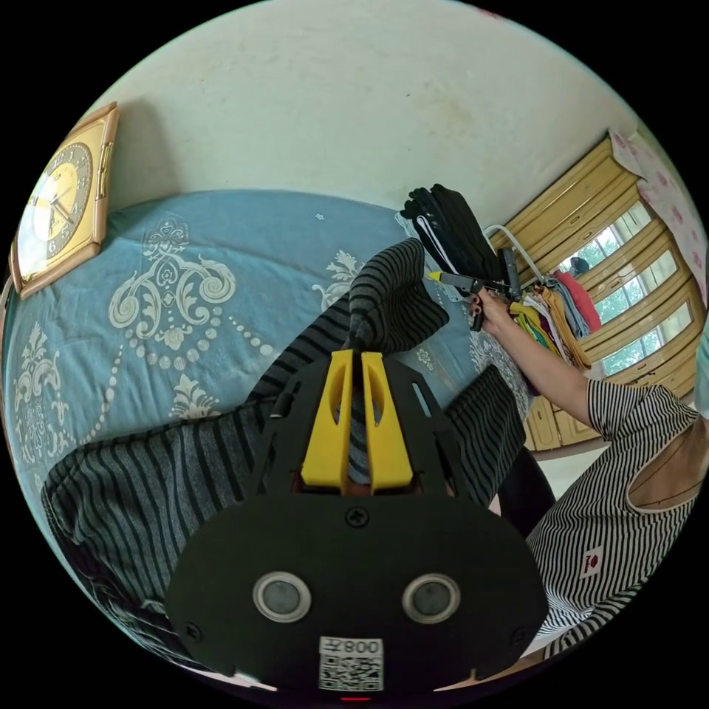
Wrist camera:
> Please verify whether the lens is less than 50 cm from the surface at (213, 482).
Yes.
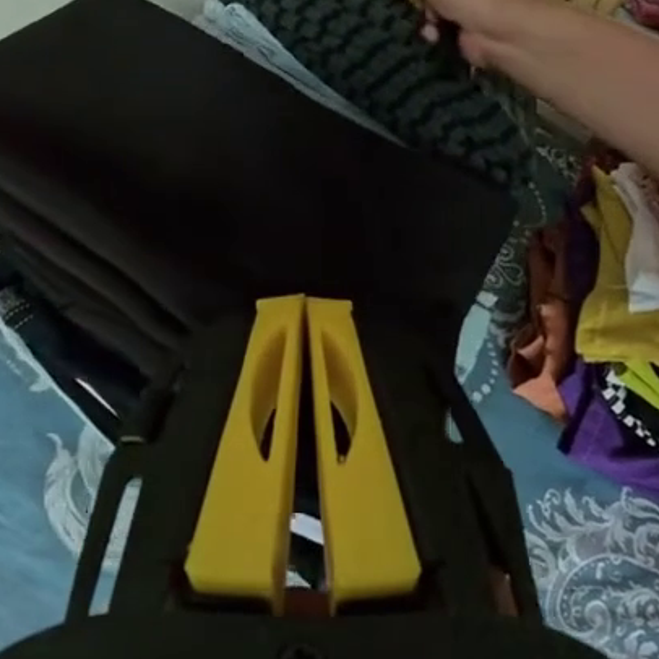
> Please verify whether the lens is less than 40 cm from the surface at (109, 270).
Yes.
